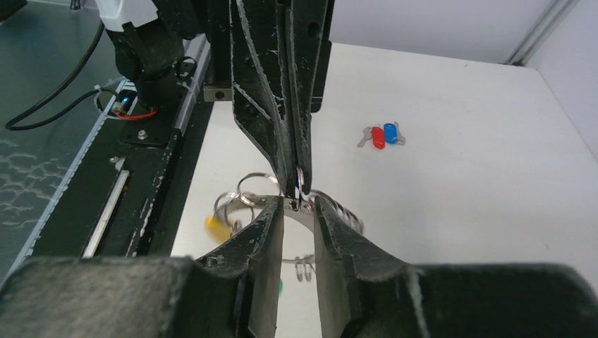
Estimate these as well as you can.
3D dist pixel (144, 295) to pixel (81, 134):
0.530 metres.
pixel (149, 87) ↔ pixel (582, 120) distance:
0.782 metres.
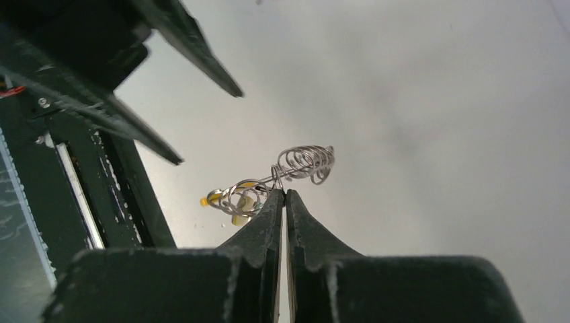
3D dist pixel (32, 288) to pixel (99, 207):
0.130 metres.
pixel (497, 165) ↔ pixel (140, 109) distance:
0.542 metres.
